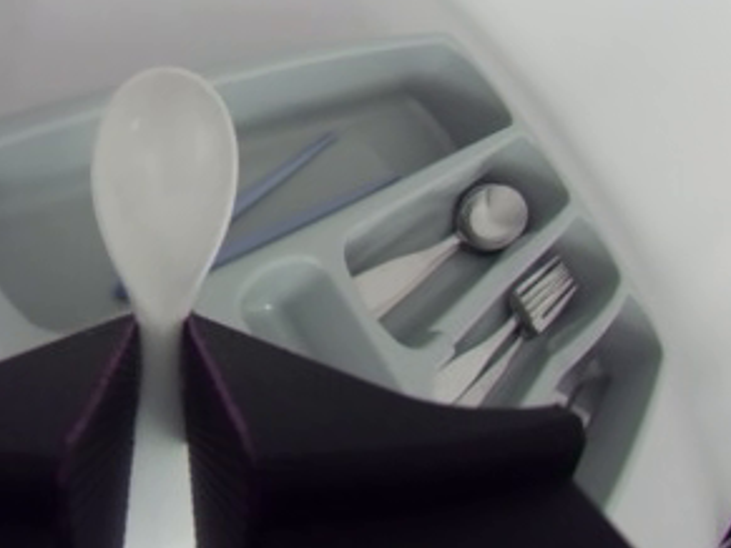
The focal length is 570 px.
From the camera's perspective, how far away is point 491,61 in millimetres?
597

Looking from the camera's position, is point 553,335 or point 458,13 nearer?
point 553,335

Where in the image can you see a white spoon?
(159, 184)

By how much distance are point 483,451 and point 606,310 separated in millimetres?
330

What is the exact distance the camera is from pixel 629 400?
34.2 cm

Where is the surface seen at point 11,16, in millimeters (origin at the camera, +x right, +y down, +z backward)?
(-174, -130, -227)

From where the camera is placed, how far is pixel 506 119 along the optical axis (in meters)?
0.377

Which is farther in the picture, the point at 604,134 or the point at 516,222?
the point at 604,134

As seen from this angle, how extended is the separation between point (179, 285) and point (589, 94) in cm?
60.4

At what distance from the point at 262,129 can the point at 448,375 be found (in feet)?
0.523

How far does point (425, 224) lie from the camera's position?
34.2cm

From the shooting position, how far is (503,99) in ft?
1.251

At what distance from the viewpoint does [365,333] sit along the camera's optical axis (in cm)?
21.4

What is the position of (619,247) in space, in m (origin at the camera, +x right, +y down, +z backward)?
(0.273, -0.016, -0.565)

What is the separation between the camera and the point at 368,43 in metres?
0.309

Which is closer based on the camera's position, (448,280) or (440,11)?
(448,280)

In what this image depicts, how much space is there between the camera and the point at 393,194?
0.838ft

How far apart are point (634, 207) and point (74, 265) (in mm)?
599
